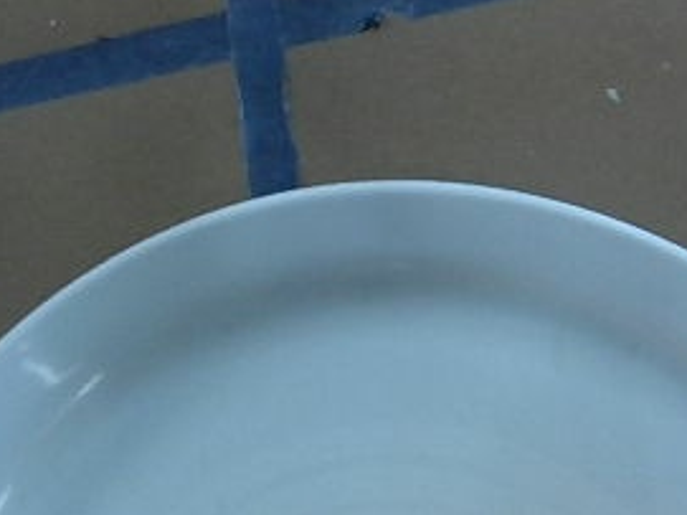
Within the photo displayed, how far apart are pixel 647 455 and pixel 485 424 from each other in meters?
0.026

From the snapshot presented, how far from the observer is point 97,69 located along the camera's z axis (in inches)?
8.76

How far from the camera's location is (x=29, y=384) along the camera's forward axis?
200 mm

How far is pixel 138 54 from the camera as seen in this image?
0.221 meters

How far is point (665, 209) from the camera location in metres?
0.191

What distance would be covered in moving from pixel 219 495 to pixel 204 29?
0.085 m

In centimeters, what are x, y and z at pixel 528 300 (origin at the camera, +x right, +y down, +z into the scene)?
(2.9, 0.7, 18.7)

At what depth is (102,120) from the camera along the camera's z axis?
0.220 m

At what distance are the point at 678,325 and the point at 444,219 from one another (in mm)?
39

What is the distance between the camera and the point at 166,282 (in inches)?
7.68

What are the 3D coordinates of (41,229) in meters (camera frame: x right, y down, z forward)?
(-0.056, -0.005, 0.219)

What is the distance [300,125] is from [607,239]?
2.46 inches

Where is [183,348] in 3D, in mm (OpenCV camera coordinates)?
(-27, 15, 200)

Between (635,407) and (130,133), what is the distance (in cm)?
10.3

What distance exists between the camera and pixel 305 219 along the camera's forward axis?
189mm

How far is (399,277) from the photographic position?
0.191 metres

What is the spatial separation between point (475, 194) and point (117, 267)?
6.0cm

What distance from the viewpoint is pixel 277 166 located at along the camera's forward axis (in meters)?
0.210
